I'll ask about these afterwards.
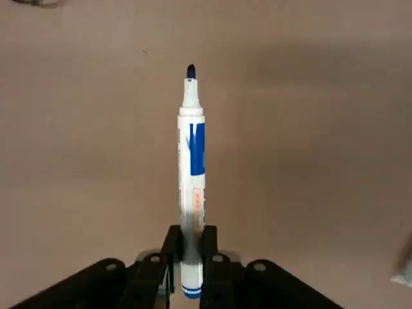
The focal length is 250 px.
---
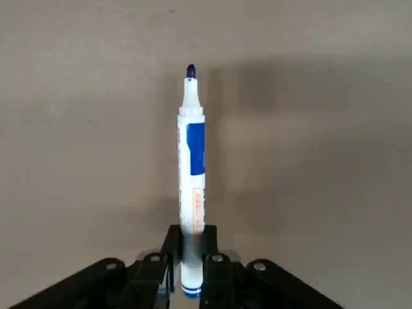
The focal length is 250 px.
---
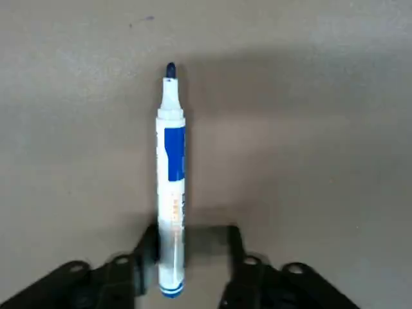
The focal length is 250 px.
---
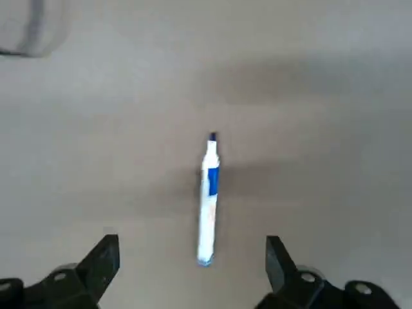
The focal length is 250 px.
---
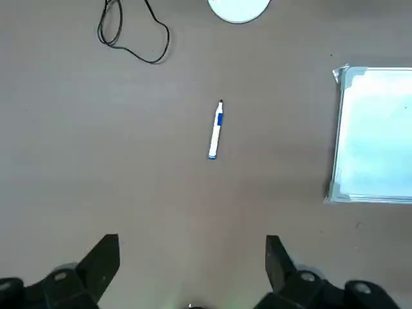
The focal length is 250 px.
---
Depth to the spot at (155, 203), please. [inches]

~24.1 in

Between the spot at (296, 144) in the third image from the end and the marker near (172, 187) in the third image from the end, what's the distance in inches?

~2.8 in

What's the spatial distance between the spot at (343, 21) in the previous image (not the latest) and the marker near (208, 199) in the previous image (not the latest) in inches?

~7.4 in

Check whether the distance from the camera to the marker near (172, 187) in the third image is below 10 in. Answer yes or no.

yes

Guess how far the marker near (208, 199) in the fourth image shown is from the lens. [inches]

~9.4 in

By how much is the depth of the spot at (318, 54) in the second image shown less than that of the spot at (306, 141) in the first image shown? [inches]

4.3 in

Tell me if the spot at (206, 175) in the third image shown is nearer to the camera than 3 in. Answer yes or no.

no

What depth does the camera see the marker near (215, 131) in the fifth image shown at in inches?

~22.3 in

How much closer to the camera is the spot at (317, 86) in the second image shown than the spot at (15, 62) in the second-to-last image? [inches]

2.5 in

